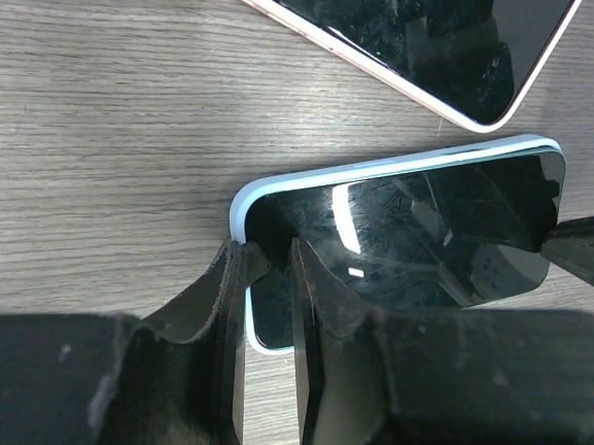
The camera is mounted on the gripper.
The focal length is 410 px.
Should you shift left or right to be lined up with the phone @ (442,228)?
right
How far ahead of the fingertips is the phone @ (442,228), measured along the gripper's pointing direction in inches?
0.8
